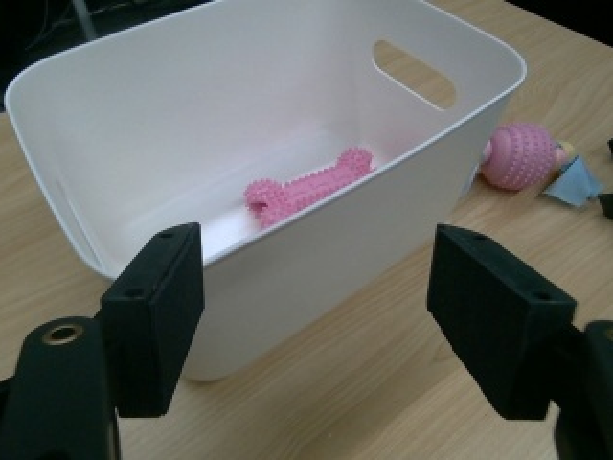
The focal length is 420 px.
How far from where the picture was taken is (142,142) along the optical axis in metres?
0.308

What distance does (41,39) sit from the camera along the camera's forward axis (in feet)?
5.622

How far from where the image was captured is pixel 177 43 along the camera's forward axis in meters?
0.277

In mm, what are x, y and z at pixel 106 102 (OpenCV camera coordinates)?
(-134, -85, 269)

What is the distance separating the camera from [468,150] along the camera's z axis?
24.4 cm

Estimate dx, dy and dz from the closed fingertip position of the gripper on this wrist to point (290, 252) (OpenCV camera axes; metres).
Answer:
(-0.009, 0.002, 0.074)

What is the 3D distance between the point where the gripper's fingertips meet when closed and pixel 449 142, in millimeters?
133

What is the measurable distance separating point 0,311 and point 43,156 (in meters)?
0.144

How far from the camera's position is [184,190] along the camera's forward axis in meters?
0.356

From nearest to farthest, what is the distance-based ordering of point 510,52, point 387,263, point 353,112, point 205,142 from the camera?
1. point 510,52
2. point 387,263
3. point 205,142
4. point 353,112

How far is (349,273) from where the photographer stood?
271 millimetres

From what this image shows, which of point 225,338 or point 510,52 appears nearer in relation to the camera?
point 225,338

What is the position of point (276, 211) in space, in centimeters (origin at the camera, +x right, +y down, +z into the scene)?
(-2.3, -1.4, 31.7)

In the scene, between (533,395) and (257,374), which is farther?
(257,374)

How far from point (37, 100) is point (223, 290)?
0.167 m

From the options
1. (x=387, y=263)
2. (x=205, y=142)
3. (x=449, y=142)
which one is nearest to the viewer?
(x=449, y=142)

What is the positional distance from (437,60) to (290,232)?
0.630 feet

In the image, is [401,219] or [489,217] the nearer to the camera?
[401,219]

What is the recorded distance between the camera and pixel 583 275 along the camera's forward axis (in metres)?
0.336

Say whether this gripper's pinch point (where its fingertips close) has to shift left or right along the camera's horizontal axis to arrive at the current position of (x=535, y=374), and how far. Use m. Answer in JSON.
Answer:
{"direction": "right", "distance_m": 0.038}

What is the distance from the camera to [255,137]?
1.239 ft

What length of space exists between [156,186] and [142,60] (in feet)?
0.349

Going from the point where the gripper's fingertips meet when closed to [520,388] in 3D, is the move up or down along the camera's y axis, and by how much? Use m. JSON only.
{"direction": "down", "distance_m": 0.020}

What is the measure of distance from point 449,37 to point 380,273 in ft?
0.555

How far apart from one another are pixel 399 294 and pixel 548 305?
254 millimetres

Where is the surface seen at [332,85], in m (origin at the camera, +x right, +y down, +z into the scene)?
(0.023, -0.130, 0.376)

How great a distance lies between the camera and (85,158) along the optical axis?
0.279 metres
